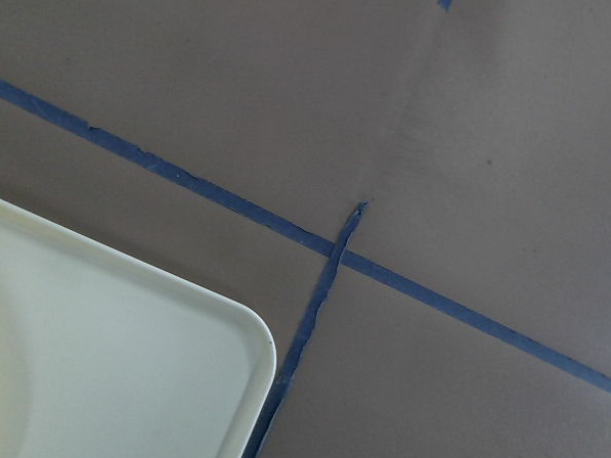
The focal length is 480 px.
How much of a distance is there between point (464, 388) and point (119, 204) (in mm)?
246

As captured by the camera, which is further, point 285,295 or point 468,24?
point 468,24

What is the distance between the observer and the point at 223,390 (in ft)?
0.893

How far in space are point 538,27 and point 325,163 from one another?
0.220 meters

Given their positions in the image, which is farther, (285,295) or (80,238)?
(285,295)

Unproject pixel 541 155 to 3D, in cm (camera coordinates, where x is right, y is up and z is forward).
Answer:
(18.0, 5.6, 35.9)

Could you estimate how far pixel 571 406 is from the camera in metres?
0.331

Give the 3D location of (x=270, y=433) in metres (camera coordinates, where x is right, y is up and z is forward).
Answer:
(-0.020, -0.120, 0.278)

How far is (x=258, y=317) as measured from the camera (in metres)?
0.277

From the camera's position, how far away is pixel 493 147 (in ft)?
1.145

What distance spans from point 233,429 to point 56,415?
0.093m

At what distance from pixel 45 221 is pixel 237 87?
13.9 centimetres

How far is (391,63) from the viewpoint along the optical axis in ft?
1.110

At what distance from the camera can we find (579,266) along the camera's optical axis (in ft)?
1.154

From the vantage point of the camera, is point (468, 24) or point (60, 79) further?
point (468, 24)

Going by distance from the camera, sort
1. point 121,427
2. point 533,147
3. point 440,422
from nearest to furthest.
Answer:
point 121,427 → point 440,422 → point 533,147

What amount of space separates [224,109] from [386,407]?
214mm

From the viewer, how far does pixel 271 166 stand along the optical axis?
30.4 cm

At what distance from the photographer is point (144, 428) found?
26.0cm

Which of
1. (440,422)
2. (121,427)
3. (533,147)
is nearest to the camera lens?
(121,427)

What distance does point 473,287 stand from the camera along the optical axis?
0.326 metres

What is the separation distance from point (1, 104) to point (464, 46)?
12.24 inches

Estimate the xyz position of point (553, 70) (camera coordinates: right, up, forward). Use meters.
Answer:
(0.197, 0.127, 0.375)
